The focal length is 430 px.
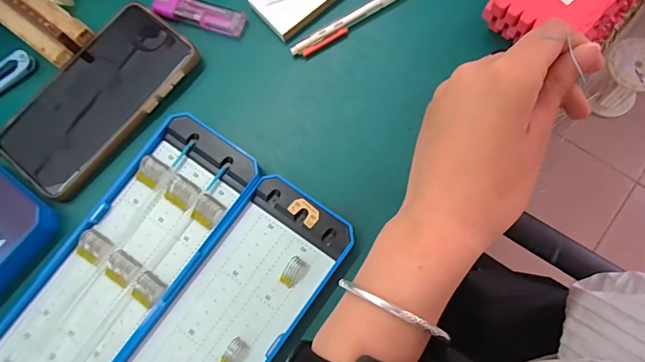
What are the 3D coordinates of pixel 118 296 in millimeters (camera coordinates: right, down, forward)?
(-150, 87, 327)

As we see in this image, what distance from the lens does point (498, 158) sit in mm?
207

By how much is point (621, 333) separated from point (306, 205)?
0.232 metres

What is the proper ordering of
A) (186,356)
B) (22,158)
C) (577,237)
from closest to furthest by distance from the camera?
(186,356) < (22,158) < (577,237)

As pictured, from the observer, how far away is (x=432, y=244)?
0.679 feet

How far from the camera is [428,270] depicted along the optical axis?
204 mm

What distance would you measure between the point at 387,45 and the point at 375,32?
0.015 metres

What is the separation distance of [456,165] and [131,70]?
2.555 ft

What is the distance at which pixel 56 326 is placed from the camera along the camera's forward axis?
0.328 meters

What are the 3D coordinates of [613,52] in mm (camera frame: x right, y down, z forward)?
(717, -316, 1009)

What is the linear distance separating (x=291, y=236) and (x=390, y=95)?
141 mm

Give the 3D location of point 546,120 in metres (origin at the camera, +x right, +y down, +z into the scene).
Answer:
(0.119, -0.032, 0.218)

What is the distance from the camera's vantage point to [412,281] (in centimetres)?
20.3

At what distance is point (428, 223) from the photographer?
212 millimetres

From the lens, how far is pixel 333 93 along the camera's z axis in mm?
361

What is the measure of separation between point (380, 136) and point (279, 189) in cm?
9.2

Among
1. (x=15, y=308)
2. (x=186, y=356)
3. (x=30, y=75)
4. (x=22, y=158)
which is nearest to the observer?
(x=186, y=356)

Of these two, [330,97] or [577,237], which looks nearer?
[330,97]

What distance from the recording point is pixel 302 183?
0.336 metres

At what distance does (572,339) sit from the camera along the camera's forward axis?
0.914 ft

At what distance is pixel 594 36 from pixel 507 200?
198 millimetres

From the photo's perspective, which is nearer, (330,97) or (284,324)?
(284,324)

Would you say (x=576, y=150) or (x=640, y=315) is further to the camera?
(x=576, y=150)
